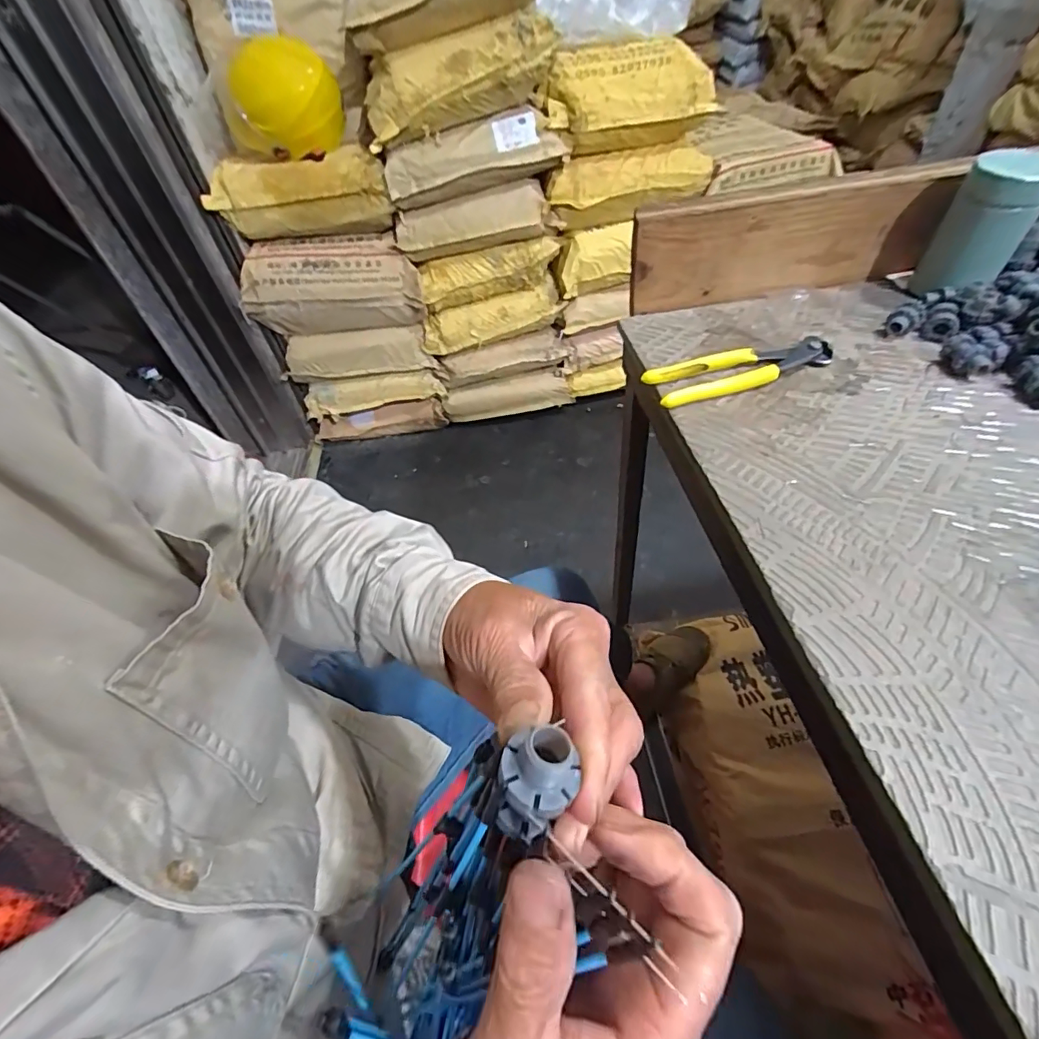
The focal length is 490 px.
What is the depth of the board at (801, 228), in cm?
49.2
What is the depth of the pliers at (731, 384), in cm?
43.2
